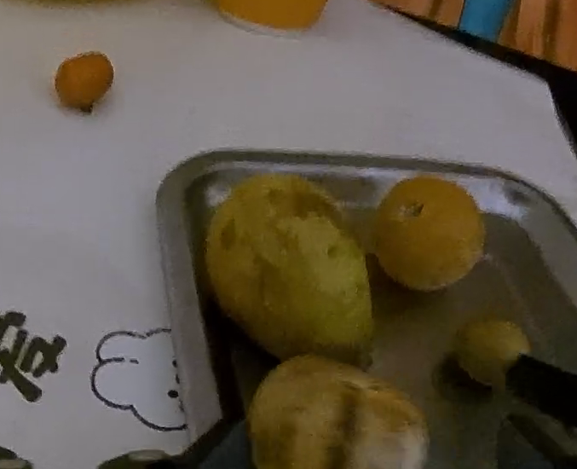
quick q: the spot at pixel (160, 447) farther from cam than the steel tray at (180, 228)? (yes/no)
No.

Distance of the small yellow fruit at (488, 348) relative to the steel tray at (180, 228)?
123 mm.

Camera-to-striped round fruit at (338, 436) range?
152 mm.

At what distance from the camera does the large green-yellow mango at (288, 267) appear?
191 mm.

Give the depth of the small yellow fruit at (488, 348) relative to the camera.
215 mm.

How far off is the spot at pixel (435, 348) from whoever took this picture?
238 mm.

